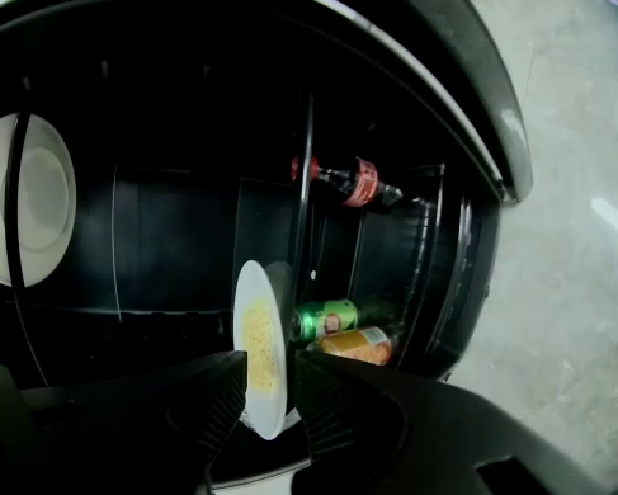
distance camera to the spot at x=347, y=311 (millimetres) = 309
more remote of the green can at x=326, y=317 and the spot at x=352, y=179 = green can at x=326, y=317
